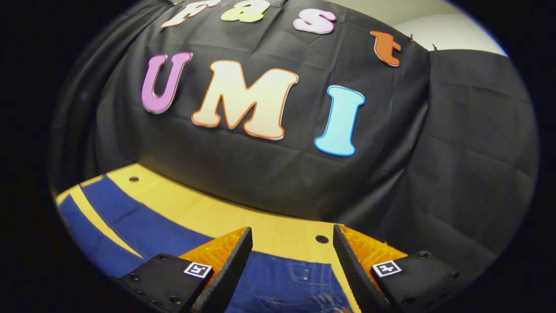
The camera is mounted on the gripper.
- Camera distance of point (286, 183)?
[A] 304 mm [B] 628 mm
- B
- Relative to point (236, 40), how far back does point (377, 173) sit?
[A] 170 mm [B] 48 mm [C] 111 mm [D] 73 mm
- A
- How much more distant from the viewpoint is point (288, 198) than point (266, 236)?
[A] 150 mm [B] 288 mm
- A
